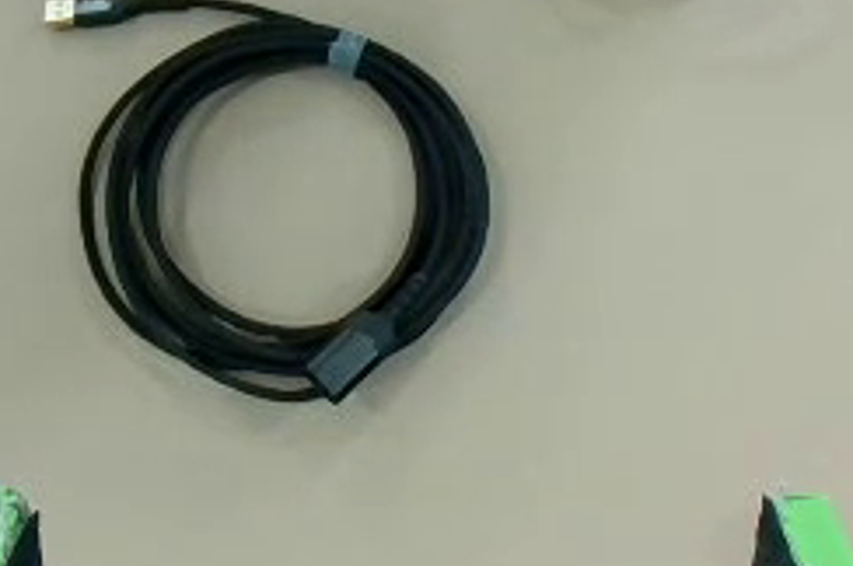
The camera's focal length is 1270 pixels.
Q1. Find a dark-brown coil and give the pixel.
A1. (x=117, y=225)

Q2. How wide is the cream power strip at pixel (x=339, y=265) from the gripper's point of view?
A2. no cream power strip visible

